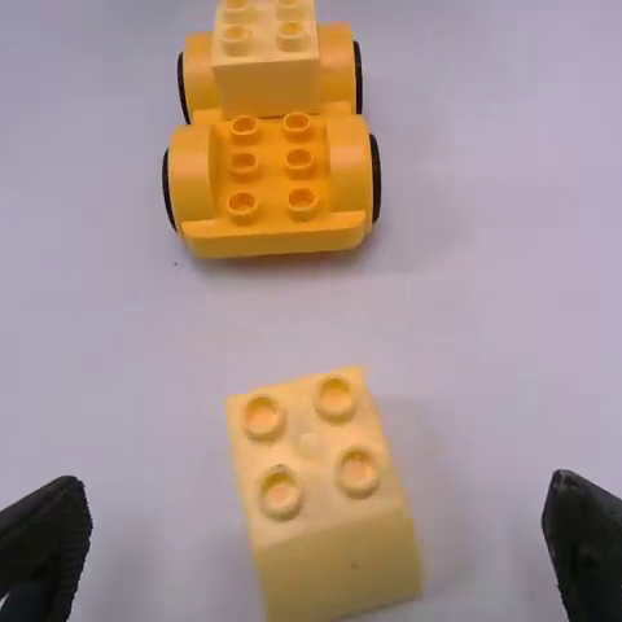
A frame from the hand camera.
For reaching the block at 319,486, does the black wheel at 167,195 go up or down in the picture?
down
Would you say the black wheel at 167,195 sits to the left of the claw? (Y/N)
Y
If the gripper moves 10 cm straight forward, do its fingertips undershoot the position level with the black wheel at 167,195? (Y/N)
N
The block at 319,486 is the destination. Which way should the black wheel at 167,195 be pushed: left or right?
right
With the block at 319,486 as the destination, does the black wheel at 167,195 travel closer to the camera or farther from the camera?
closer
